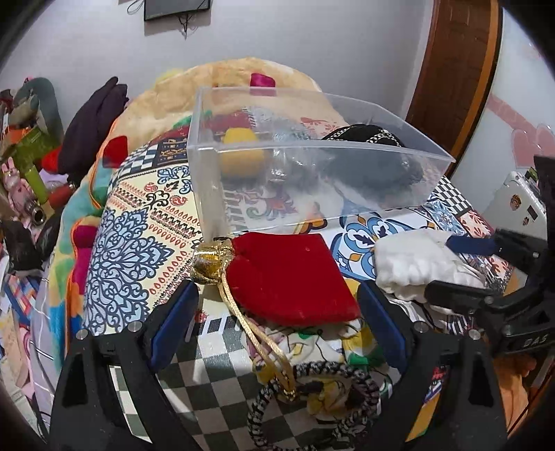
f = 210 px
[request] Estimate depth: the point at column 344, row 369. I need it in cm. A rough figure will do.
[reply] That's 8 cm.
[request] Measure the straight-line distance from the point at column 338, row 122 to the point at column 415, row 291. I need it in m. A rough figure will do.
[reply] My estimate is 0.24 m.
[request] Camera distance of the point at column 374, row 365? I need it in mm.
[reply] Looks like 87 mm.
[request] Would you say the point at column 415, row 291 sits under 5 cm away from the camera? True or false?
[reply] False.
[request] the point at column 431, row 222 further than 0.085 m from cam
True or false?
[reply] True.
